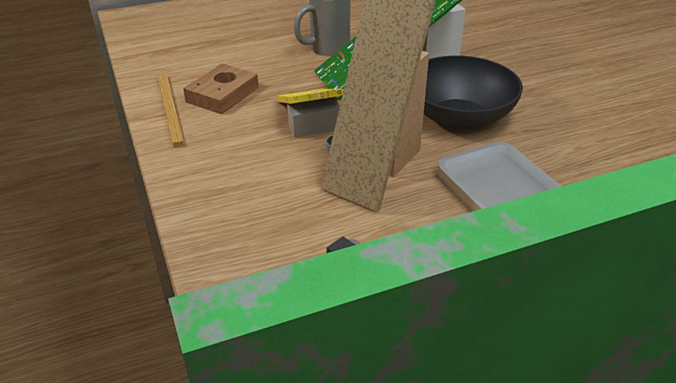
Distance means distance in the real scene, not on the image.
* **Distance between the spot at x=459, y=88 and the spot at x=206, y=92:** 0.365 meters
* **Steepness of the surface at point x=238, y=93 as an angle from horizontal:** 90 deg
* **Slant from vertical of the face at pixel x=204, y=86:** 90 deg
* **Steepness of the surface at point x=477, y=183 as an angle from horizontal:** 0 deg
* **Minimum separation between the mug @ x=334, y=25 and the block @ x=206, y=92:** 0.109 meters
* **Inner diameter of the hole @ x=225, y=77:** 0.033 meters
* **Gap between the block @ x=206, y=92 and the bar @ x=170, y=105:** 0.017 meters
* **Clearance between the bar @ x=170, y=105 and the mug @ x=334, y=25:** 0.208 meters
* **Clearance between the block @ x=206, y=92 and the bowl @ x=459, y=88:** 0.224 meters
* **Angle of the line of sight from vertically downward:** 51 deg
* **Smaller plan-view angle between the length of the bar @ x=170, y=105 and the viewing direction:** 18 deg
